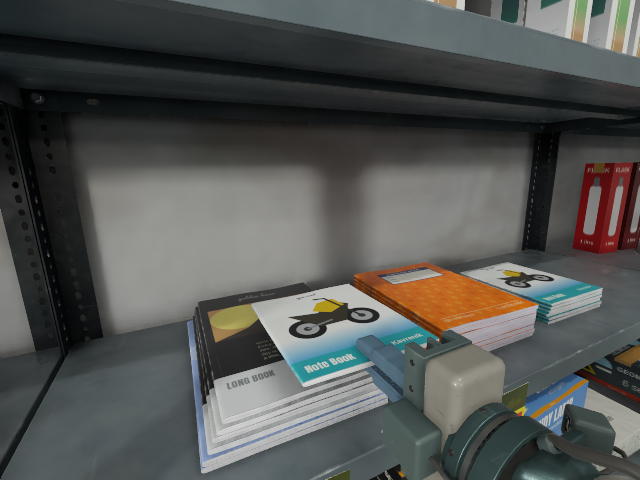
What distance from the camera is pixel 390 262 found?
772 mm

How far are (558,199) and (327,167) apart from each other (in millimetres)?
861

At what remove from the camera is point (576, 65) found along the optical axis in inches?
12.70

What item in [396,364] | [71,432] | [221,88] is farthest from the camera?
[221,88]

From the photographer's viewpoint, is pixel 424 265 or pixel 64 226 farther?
pixel 424 265

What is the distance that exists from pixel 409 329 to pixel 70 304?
0.510 m

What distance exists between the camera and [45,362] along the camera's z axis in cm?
45.1

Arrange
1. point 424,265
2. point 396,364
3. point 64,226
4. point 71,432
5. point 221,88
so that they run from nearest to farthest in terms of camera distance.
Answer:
point 396,364
point 71,432
point 221,88
point 64,226
point 424,265

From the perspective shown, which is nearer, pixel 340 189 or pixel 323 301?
pixel 323 301

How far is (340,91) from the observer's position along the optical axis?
41.8 centimetres

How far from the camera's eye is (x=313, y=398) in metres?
0.322

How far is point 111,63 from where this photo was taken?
29.3cm

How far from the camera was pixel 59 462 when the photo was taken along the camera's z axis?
11.54 inches

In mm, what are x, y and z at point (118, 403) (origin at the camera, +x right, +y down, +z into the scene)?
(-236, 191, 367)

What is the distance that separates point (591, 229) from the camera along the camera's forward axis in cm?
93.1

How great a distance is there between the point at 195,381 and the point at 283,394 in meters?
0.133

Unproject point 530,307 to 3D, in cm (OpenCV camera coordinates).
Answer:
(31.1, 10.0, 46.4)

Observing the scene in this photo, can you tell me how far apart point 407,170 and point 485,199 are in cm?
29.6

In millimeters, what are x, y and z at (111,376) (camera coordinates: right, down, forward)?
(-277, 181, 416)

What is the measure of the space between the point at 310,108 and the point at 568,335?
1.899 feet

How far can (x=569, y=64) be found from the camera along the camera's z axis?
0.317 meters

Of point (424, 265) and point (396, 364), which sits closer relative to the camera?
point (396, 364)

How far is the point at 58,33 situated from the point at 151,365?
1.280ft
